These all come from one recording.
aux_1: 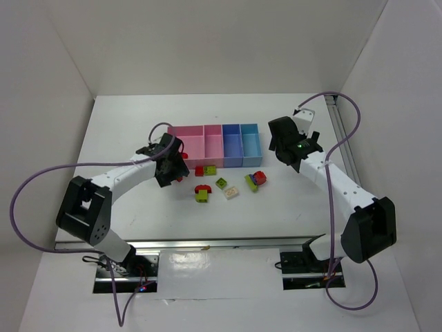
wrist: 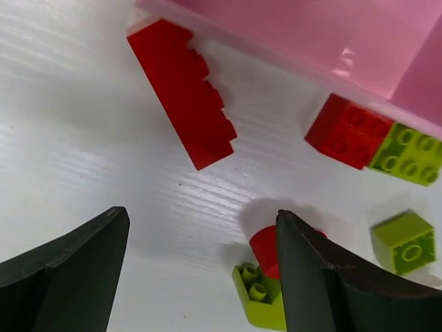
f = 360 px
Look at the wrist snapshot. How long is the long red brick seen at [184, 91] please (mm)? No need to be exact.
63 millimetres.
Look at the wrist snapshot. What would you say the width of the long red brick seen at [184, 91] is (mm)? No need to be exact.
20 millimetres.
